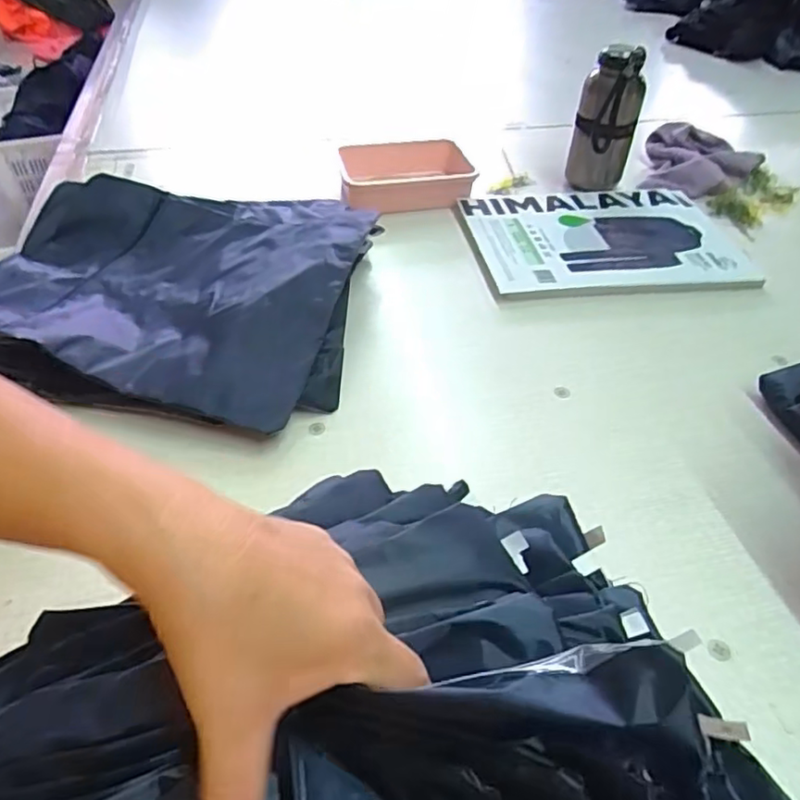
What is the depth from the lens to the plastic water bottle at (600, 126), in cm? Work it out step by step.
Edges: (623, 44), (588, 191)
Actual span parallel to the image plane ≈ 20.1 cm
Apparent span = √((623 - 588)² + (191 - 44)²) = 151 px
Focal length ≈ 610 px
Distance from the camera = focal length × actual span / apparent span = 610 × 20.1 / 151 = 81.2 cm
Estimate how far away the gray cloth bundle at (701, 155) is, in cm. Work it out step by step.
Edges: (645, 141), (762, 163)
Actual span parallel to the image plane ≈ 17.3 cm
Apparent span = √((762 - 645)² + (163 - 141)²) = 119 px
Distance from the camera = focal length × actual span / apparent span = 610 × 17.3 / 119 = 88.7 cm
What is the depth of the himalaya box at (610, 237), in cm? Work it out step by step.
Edges: (455, 208), (764, 280)
Actual span parallel to the image plane ≈ 38.8 cm
Apparent span = √((764 - 455)² + (280 - 208)²) = 317 px
Distance from the camera = focal length × actual span / apparent span = 610 × 38.8 / 317 = 74.7 cm
